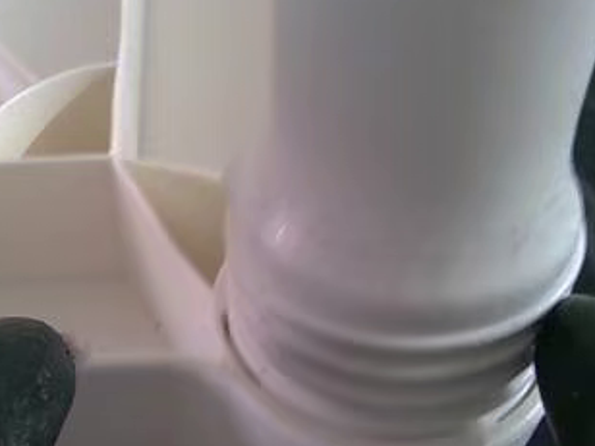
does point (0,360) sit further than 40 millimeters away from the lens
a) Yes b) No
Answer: a
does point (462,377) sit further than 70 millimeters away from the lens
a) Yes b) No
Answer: a
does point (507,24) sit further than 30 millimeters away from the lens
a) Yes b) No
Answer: a
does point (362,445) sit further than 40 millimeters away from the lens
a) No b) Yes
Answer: b
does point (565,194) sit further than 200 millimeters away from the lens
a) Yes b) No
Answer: b
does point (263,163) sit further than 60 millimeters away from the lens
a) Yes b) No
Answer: a
